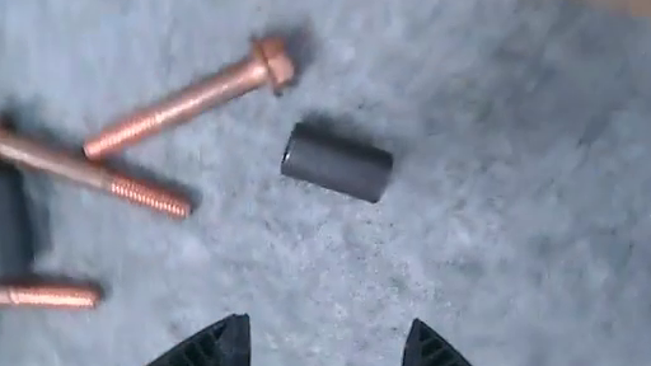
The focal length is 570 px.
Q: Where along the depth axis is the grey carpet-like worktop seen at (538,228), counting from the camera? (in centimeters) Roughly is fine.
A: Approximately 21 cm.
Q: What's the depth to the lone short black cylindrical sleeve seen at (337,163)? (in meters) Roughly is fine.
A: It's 0.18 m away.
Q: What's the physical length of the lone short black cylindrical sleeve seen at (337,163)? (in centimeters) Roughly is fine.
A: Probably 3 cm.
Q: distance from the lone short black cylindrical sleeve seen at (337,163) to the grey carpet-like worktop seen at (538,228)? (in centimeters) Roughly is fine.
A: My estimate is 8 cm.
